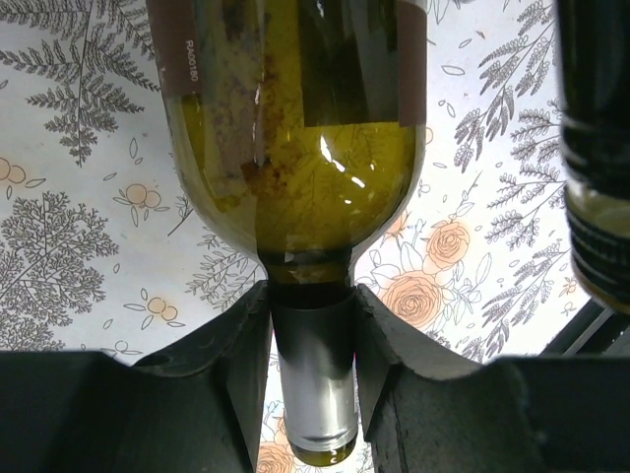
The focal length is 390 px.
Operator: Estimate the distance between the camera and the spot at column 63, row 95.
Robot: 0.170 metres
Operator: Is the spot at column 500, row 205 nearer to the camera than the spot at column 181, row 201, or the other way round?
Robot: the spot at column 181, row 201
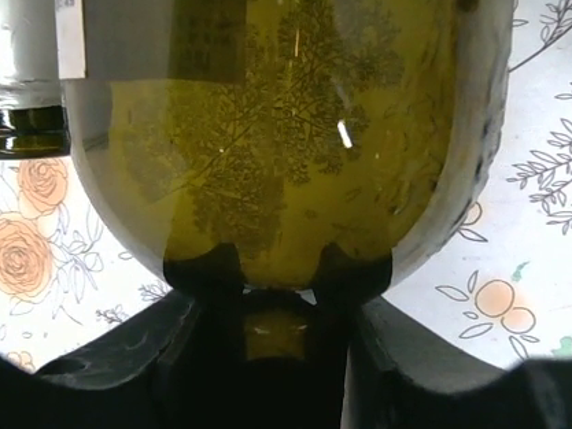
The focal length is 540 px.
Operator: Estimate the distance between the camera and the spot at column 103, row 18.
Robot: 0.075 metres
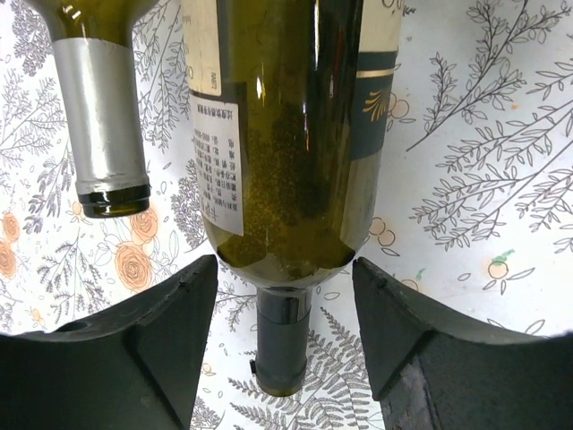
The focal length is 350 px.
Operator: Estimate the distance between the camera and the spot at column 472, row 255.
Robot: 0.163 metres
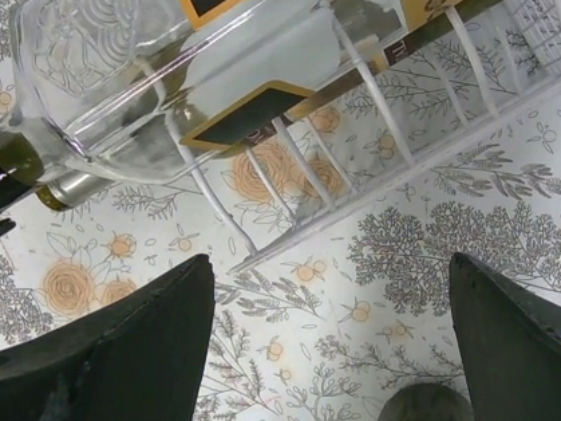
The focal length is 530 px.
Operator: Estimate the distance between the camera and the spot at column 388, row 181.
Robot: 0.204 metres
